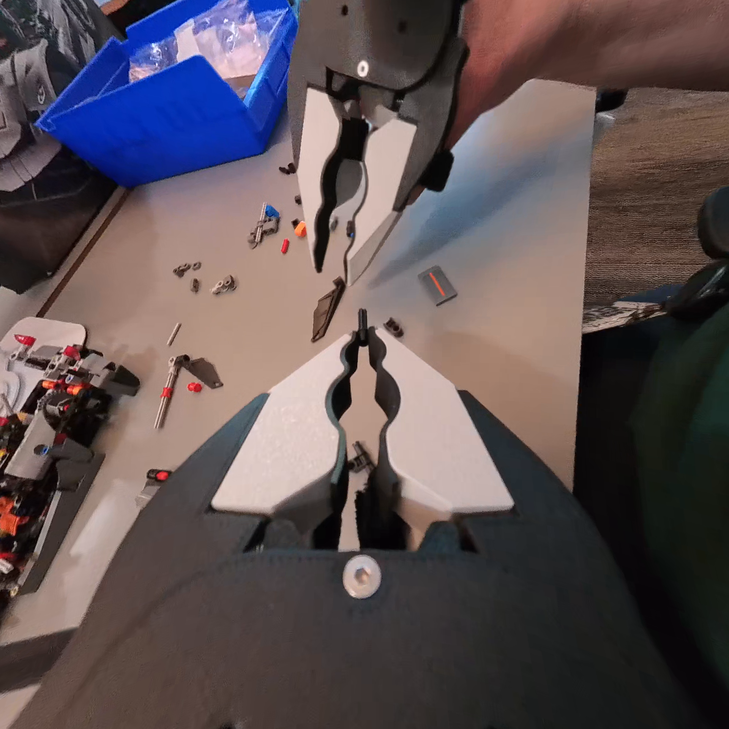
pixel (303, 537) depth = 7.3 cm
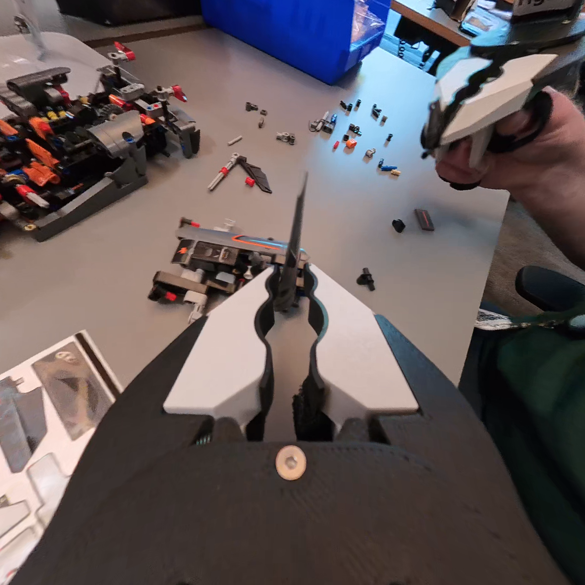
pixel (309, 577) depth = 3.7 cm
